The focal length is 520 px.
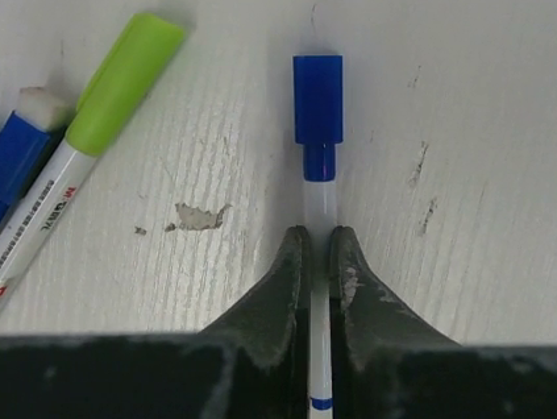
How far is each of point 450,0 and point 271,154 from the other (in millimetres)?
65

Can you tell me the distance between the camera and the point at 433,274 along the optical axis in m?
0.152

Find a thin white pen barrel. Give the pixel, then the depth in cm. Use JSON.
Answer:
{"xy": [319, 218], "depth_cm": 14.1}

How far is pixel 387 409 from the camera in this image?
0.033 meters

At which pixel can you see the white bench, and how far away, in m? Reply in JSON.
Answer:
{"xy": [533, 13], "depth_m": 0.130}

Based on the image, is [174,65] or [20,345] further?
[174,65]

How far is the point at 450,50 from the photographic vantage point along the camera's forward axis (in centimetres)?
13.4

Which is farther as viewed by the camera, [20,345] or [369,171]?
[369,171]

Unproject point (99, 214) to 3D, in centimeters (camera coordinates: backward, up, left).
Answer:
(-15.4, -0.1, 5.1)

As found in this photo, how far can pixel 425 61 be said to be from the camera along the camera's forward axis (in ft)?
0.444

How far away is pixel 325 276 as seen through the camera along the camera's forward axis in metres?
0.104

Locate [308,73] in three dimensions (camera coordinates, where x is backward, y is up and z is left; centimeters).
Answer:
(-12.8, 3.5, -0.8)

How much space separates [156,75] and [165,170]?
0.088 ft

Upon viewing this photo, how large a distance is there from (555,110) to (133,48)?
0.380ft

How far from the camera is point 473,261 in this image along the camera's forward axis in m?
0.150

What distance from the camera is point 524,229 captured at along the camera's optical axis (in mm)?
146

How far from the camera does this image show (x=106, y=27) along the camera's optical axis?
0.458ft

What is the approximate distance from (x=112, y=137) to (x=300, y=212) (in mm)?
55

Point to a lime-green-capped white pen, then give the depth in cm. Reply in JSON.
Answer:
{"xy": [102, 119], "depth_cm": 13.8}
